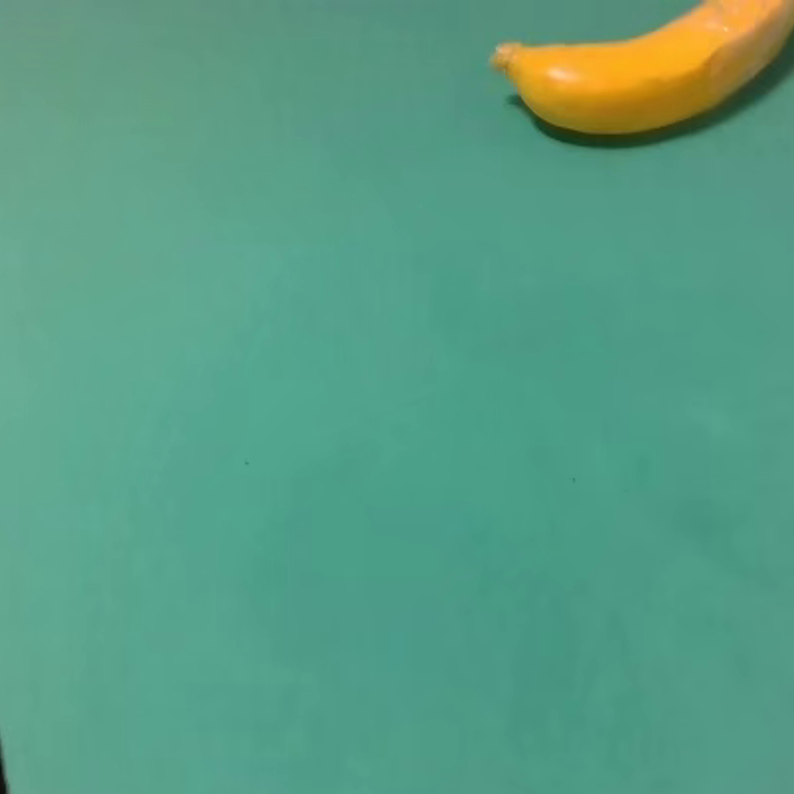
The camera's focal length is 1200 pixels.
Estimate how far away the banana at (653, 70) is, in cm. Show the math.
Physical size ≈ 11.4 cm
Edges: (522, 99), (785, 43)
Apparent size = √((785 - 522)² + (99 - 43)²) = 269 px
Distance = focal length · physical size / apparent size = 1200 · 11.4 / 269 = 50.9 cm
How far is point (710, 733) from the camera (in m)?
0.367
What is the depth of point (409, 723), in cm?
37.1
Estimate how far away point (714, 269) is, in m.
0.465
